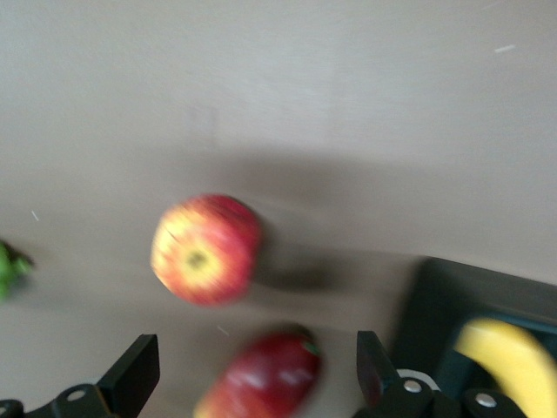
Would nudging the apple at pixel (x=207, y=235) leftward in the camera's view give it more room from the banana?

Yes

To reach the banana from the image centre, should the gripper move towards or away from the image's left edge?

Away from

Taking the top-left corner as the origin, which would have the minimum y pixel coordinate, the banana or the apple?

The apple

